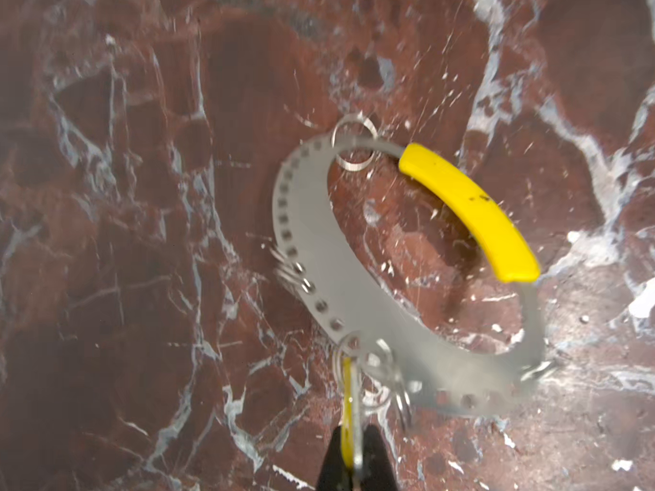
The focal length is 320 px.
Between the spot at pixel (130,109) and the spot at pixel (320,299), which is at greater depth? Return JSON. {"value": "spot at pixel (130,109)"}
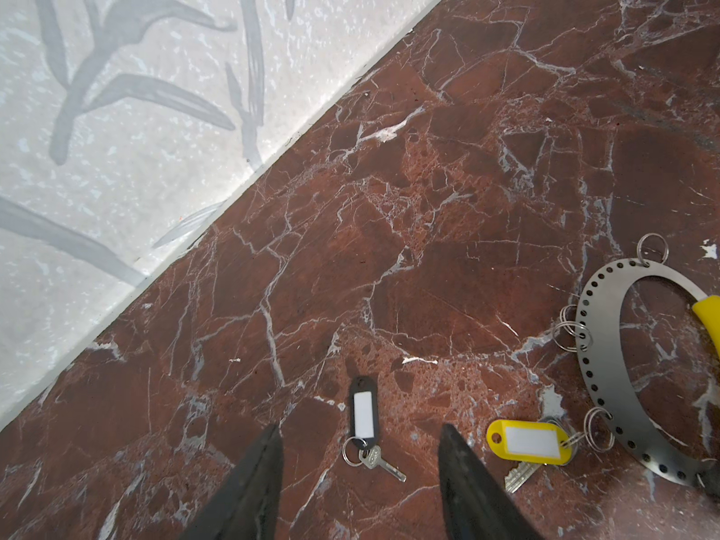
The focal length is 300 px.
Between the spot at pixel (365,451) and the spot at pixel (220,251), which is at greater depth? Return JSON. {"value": "spot at pixel (220,251)"}
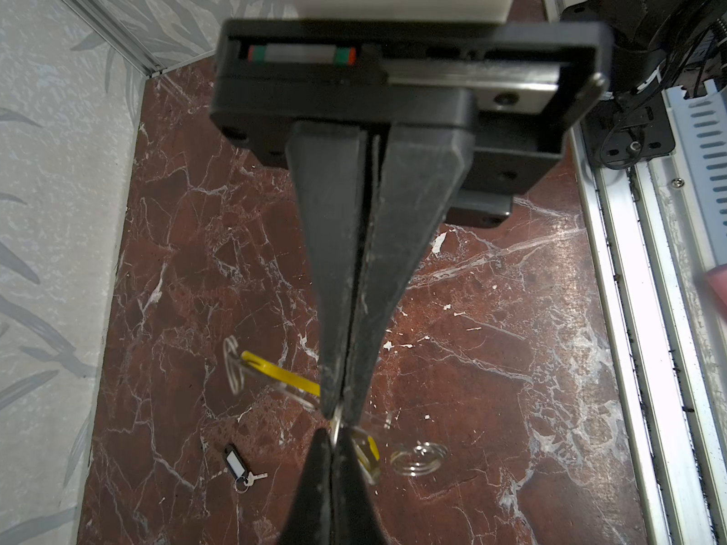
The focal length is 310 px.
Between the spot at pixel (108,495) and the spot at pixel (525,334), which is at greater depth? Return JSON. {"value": "spot at pixel (108,495)"}
